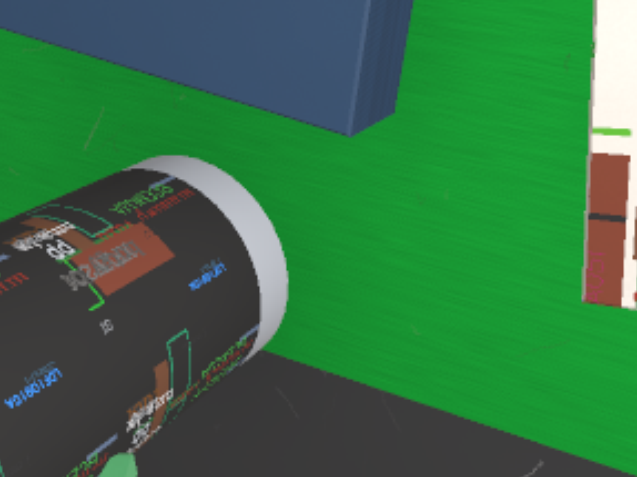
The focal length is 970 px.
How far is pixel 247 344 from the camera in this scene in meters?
0.270

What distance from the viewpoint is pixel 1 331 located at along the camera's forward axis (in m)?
0.199

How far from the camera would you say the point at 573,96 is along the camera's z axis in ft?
0.731

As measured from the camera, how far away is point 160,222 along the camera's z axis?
0.248 metres

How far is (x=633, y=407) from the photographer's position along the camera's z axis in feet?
0.792

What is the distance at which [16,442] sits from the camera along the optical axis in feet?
0.631

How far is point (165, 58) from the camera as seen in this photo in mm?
242

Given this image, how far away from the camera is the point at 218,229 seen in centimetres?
25.9
